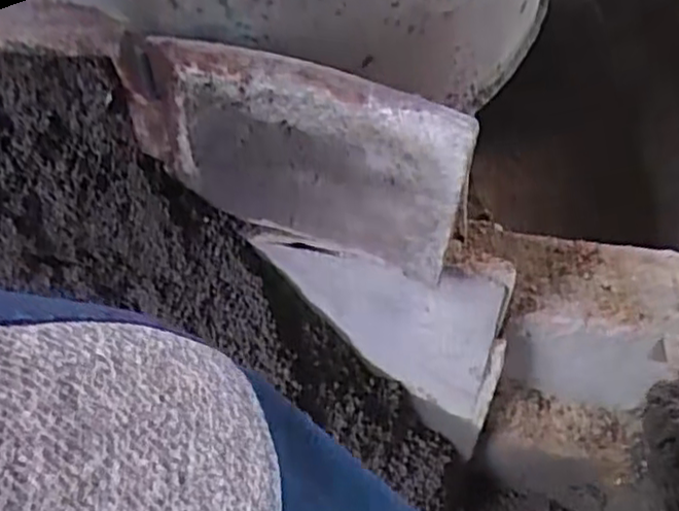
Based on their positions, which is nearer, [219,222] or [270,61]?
[270,61]

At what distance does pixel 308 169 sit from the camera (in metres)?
0.887

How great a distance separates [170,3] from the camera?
78.1 centimetres

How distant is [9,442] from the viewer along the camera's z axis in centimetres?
17.1

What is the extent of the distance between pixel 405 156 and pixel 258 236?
0.288 m

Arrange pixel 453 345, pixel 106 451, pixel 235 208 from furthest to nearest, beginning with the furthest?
pixel 453 345, pixel 235 208, pixel 106 451

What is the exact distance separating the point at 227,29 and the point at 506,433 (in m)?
0.819

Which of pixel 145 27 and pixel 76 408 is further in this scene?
pixel 145 27

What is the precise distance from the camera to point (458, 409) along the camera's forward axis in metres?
1.172

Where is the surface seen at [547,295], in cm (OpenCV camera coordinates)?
(32.8, 6.2, 113.9)

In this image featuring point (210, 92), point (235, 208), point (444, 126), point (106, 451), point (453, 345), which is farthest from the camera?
point (453, 345)

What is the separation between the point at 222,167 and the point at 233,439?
0.732 meters

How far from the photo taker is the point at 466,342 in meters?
1.083

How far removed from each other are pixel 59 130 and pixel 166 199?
160 millimetres

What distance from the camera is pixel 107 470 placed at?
0.183 meters

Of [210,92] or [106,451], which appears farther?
[210,92]

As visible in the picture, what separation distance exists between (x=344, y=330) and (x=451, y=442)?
28.8cm

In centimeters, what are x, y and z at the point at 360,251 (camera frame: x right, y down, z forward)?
(2.9, -0.5, 98.8)

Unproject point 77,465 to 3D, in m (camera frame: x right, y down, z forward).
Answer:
(-0.065, 0.052, 0.178)

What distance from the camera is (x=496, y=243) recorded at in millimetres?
1194

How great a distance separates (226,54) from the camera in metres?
0.781

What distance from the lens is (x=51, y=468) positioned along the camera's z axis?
0.175 meters

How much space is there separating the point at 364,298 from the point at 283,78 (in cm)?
38.5
